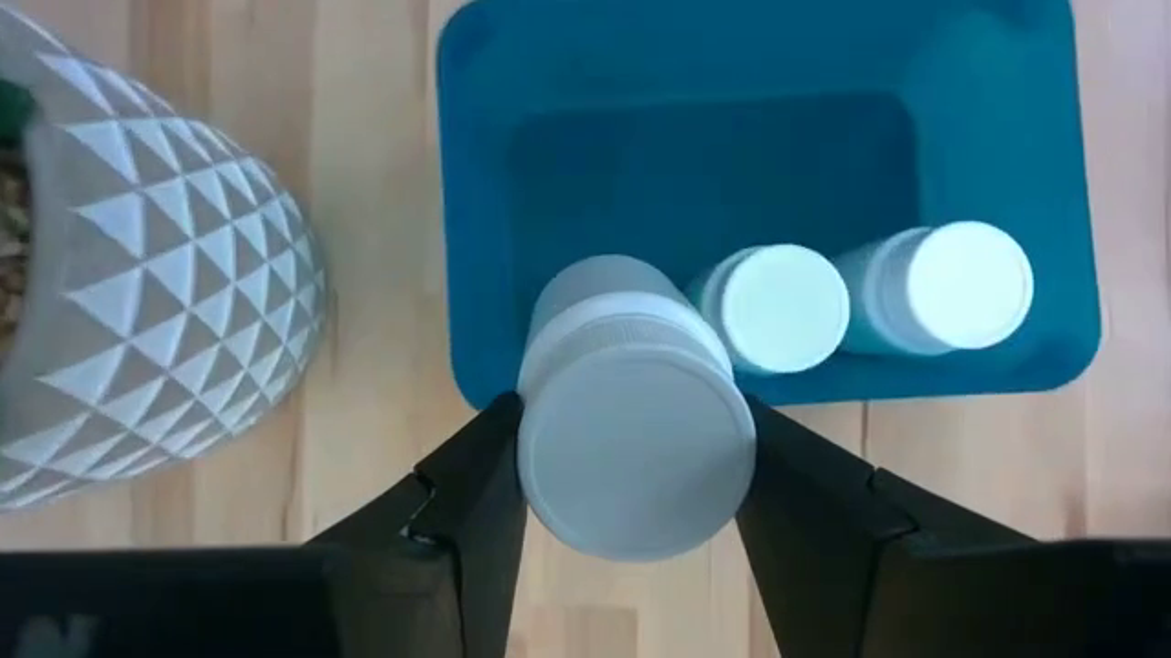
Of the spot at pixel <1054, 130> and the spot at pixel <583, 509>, the spot at pixel <583, 509> is higher.
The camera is 237 mm above the table.
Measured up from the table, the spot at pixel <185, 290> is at 92 mm.
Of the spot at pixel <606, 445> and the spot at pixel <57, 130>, the spot at pixel <606, 445> is higher.
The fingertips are 127 mm off the table.
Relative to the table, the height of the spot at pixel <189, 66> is 0 mm.
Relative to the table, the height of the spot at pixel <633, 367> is 153 mm.
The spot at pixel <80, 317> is 119 mm above the table.
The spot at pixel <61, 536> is 0 mm above the table.
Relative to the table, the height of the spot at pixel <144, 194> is 105 mm.
